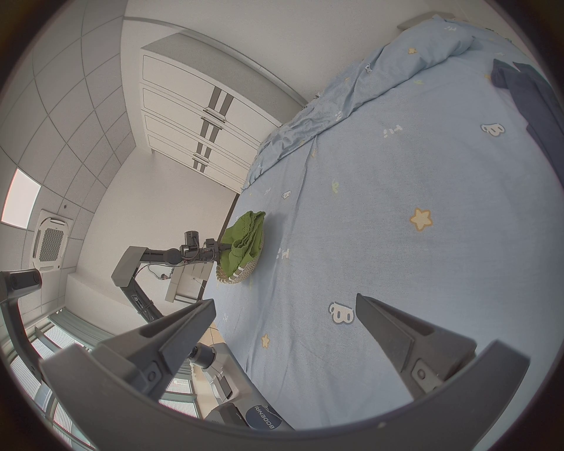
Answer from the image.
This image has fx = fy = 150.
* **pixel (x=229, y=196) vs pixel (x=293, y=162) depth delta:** 259 centimetres
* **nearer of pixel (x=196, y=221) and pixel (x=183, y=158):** pixel (x=183, y=158)
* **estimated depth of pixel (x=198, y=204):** 297 centimetres
